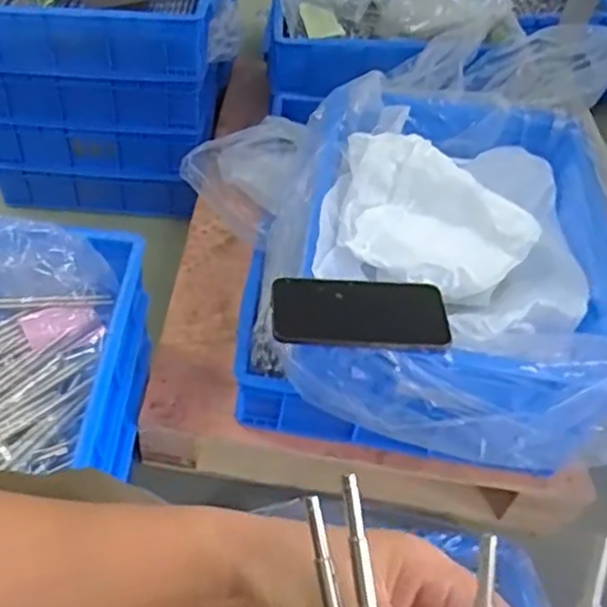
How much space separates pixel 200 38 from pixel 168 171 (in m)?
0.271

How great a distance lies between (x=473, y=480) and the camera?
863 millimetres

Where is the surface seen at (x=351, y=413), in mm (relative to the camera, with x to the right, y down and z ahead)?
(44, 108, 685)

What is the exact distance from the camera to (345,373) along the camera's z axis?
0.680 metres

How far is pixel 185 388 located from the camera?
2.907 ft

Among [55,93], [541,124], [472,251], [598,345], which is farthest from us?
[55,93]

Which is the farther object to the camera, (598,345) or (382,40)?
(382,40)

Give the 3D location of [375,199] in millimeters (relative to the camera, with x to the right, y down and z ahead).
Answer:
(75, -114, 739)

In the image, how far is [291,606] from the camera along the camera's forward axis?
284 mm

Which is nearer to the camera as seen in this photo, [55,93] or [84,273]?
[84,273]

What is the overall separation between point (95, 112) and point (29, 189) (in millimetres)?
245

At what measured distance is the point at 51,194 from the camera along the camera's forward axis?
1.200m

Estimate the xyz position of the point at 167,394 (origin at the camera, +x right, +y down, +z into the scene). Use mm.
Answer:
(-183, 122, 880)

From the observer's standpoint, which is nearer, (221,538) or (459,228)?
(221,538)

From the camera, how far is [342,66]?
114.1cm

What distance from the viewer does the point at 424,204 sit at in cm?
76.2

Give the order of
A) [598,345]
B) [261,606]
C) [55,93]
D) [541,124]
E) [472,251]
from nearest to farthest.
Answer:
[261,606] < [598,345] < [472,251] < [541,124] < [55,93]

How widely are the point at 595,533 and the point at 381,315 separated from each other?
1.949 feet

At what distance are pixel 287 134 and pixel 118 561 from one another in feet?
2.448

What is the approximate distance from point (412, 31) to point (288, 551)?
994 millimetres

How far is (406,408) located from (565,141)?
41.2cm

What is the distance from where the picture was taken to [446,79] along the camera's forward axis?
3.581 feet

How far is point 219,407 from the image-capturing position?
34.34 inches
